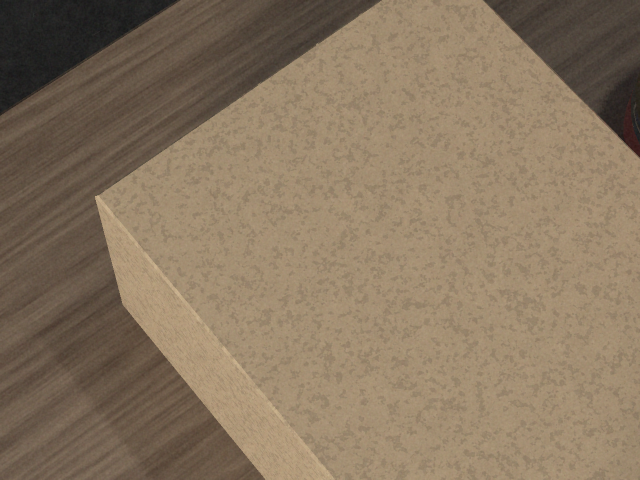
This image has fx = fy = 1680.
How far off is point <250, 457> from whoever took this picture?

About 0.542 m.

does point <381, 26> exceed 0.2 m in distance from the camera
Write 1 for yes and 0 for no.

1

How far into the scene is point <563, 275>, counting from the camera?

Estimated at 0.483 m.

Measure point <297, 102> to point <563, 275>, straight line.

Somewhere around 0.095 m.

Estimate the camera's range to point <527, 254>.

Roughly 0.486 m from the viewpoint.

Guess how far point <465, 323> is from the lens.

The camera is 0.477 m from point <465, 323>.

